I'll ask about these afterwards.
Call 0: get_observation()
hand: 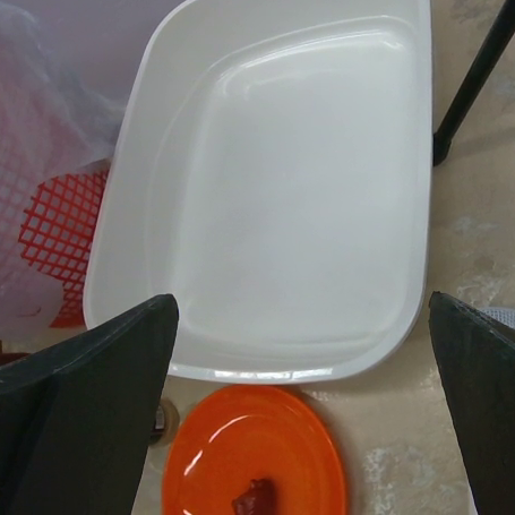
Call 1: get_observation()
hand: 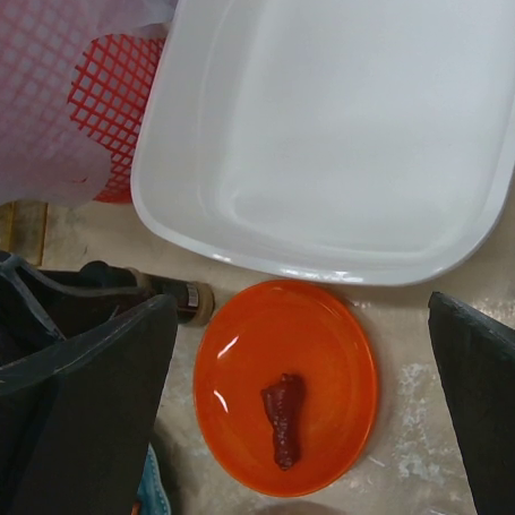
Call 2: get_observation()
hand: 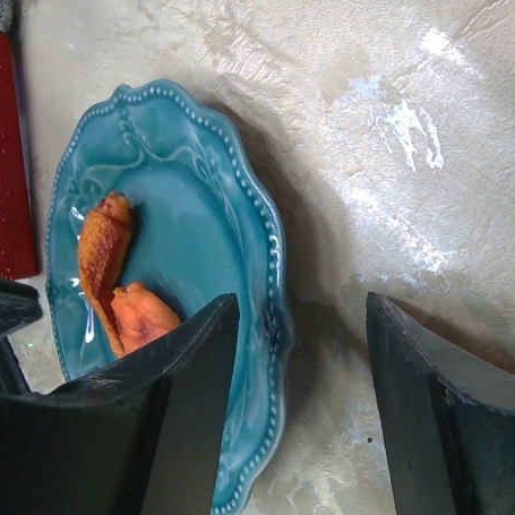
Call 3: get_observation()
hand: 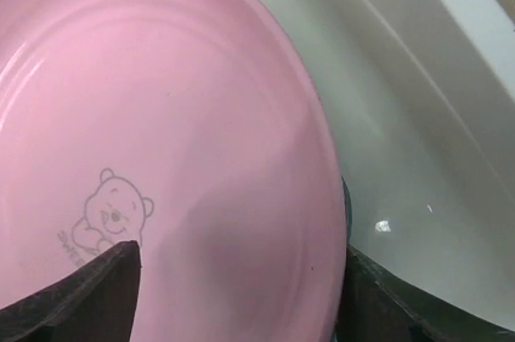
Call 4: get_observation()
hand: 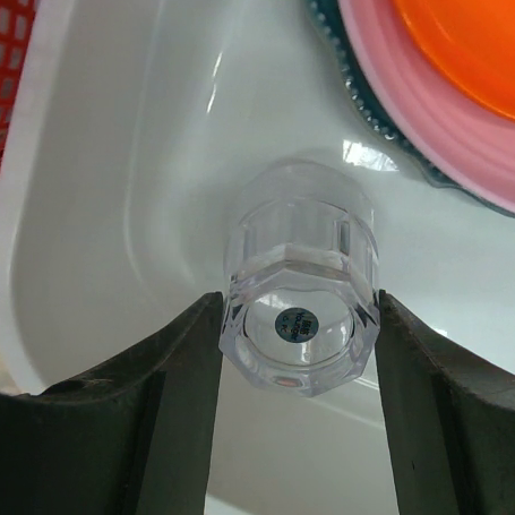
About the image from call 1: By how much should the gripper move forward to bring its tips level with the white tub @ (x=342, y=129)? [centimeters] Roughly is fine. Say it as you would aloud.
twenty-three centimetres
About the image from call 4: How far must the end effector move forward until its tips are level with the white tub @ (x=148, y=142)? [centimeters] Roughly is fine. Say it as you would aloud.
six centimetres
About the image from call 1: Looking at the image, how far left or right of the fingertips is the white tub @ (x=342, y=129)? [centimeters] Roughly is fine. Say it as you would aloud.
three centimetres right
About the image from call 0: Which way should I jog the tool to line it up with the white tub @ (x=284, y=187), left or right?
left
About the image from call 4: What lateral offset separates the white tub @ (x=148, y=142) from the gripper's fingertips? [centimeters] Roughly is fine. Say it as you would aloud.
six centimetres left
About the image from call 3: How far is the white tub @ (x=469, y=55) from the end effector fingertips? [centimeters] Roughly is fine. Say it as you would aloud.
nine centimetres
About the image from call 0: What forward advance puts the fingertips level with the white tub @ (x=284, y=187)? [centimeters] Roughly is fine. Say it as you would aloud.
twenty-three centimetres
